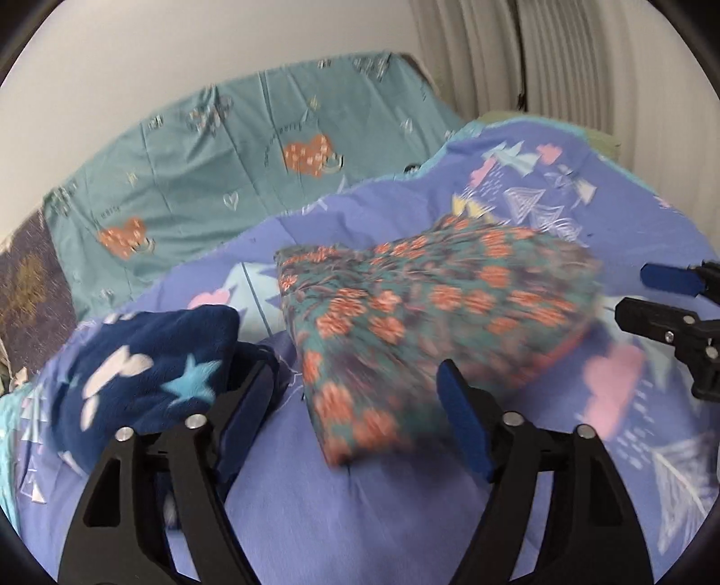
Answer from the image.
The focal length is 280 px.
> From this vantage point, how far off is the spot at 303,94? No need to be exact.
764 mm
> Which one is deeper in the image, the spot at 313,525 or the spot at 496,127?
The spot at 496,127
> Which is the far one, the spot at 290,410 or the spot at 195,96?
The spot at 195,96
